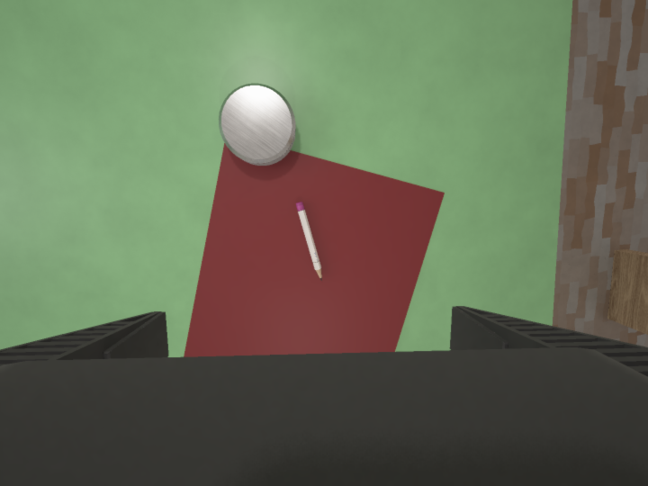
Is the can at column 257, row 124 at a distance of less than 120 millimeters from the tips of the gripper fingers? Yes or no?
no
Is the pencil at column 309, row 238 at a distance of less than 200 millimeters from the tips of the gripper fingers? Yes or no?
no
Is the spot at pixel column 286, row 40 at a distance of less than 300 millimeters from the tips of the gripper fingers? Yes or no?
no
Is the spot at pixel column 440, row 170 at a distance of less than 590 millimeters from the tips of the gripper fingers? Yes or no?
yes
